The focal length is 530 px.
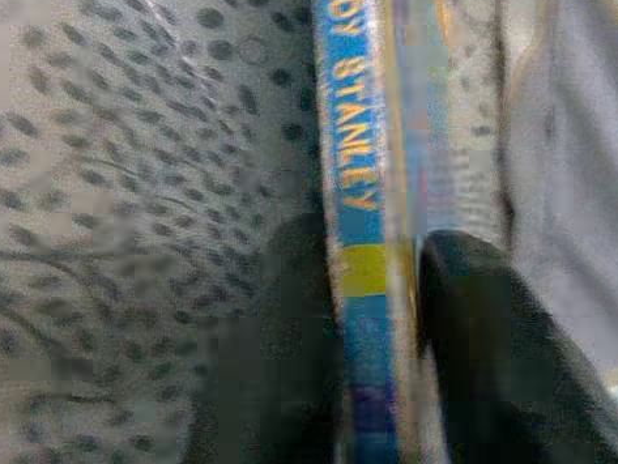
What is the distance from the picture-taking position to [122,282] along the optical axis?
8.2 cm

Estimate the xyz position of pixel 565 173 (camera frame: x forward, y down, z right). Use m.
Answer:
(0.250, -0.029, 0.126)

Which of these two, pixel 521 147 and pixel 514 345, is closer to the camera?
pixel 514 345

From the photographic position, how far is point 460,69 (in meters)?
0.219

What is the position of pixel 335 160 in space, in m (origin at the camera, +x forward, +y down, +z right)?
(0.071, -0.010, 0.004)

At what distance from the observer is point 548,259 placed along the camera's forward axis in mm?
245

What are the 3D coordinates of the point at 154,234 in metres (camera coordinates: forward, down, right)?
(0.086, 0.000, -0.024)

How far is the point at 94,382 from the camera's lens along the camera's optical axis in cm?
8.0

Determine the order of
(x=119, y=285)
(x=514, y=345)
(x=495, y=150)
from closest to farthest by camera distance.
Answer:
(x=514, y=345) < (x=119, y=285) < (x=495, y=150)

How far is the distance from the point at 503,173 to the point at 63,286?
0.200 m

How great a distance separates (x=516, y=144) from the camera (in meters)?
0.232

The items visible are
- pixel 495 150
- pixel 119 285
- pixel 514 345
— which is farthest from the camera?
pixel 495 150

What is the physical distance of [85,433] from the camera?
79mm

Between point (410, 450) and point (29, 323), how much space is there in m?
0.053

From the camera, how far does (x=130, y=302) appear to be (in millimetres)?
83

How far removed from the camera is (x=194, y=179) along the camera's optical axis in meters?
0.091

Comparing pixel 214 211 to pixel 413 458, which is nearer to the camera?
pixel 413 458

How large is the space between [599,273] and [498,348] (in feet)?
0.691

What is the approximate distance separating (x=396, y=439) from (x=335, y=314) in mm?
18

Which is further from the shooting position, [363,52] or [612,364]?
[612,364]

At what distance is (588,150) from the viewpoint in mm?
242
